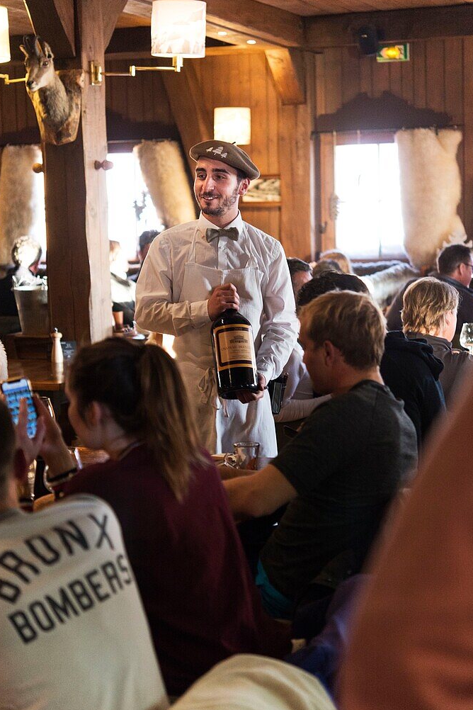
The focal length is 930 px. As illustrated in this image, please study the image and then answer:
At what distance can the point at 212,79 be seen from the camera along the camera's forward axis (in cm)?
935

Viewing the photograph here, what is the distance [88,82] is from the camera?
17.2 feet

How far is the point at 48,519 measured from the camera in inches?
55.0

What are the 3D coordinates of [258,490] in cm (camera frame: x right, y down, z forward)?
(5, 31, 211)

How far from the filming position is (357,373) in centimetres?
231

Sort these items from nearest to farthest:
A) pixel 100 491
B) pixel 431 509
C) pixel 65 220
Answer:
1. pixel 431 509
2. pixel 100 491
3. pixel 65 220

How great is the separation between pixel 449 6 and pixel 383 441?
21.7 feet

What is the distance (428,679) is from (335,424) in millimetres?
1705

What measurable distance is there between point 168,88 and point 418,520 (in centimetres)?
946

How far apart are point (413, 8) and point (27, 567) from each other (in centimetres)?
745

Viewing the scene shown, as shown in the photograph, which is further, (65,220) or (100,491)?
(65,220)

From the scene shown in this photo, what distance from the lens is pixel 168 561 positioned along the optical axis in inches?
68.7

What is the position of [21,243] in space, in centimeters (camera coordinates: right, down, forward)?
(-173, -90, 749)

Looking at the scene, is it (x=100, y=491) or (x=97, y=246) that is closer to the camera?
(x=100, y=491)

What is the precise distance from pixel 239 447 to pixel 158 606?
959mm

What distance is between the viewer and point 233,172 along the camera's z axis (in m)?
3.47

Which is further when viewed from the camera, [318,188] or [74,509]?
[318,188]

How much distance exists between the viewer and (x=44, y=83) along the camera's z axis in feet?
15.6

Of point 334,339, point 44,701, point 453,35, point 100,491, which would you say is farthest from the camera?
point 453,35

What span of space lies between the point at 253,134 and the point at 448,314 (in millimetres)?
5812

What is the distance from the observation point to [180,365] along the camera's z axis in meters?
3.53

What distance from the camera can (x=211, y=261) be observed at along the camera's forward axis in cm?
347

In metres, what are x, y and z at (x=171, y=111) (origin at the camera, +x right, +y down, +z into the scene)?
(-0.69, -2.55, 9.77)
